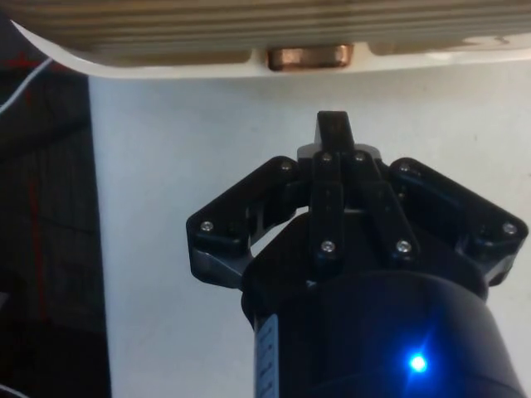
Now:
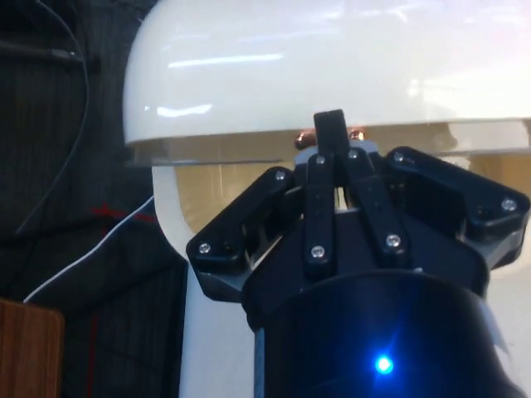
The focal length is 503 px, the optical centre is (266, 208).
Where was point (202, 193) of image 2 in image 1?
out of view
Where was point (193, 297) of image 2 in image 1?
[103, 135]
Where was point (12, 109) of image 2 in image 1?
out of view
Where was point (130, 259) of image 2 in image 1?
[62, 120]
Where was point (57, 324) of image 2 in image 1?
out of view
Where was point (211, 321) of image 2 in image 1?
[132, 167]
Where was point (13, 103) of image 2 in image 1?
out of view
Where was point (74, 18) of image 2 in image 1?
out of view
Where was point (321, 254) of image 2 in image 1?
moved
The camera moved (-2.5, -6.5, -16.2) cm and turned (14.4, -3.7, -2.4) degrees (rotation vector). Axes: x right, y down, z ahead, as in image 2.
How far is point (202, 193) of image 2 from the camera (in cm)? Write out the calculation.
Match in image 1: out of view, so can't triangulate
Depth by eye: about 51.4 cm
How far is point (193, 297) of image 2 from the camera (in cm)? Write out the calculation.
Match in image 1: (103, 135)
Lens distortion: small
Corrected for the turn = (103, 135) rotated by (-14.4, 3.7, 2.4) degrees = (140, 256)
Parallax in x = 140 - 193 = -53 px
Pixels from centre = 140 - 266 = -126 px
Depth = (focal length * move right - pixels from centre * move ahead) / parallax = (503 * (-2.5) - (-126) * (-16.2)) / (-53) = (-1257.5 - 2041.2) / (-53) = -3298.7 / (-53) = 62.2 cm
